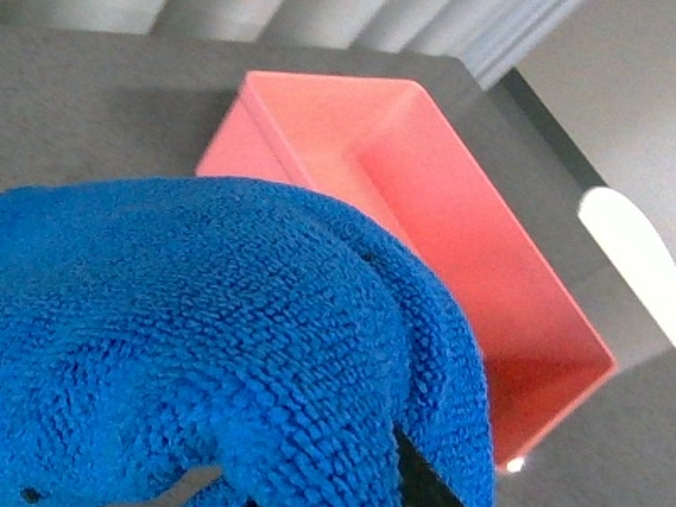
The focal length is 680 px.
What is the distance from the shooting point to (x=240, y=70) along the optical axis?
0.708m

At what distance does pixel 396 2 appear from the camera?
0.823m

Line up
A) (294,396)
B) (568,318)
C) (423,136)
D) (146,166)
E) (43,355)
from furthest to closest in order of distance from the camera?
1. (423,136)
2. (568,318)
3. (146,166)
4. (43,355)
5. (294,396)

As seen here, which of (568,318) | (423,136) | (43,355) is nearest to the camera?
(43,355)

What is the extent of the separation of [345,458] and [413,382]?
4.0 centimetres

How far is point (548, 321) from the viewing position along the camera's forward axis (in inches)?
23.46

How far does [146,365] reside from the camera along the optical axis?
82 millimetres

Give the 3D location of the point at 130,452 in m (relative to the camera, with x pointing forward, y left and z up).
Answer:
(0.080, 0.025, -0.024)

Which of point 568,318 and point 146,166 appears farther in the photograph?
point 568,318

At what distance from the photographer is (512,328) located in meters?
0.618

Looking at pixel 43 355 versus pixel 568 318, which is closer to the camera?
pixel 43 355

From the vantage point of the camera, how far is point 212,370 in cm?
7.7

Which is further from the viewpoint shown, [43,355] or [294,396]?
[43,355]

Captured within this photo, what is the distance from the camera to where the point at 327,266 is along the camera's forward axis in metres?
0.103

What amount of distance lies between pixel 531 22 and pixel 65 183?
71.7 centimetres

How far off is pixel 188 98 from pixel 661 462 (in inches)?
24.54

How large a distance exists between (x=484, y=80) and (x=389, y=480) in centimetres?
103.5

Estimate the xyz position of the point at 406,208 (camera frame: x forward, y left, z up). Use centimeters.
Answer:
(67.0, -6.5, 4.3)

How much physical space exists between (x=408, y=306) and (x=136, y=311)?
4.9 cm

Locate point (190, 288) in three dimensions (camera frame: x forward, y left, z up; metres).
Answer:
(0.093, 0.021, -0.005)

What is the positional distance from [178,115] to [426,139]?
0.229 metres

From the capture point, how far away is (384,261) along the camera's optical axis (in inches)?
4.98

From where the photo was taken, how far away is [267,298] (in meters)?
0.089
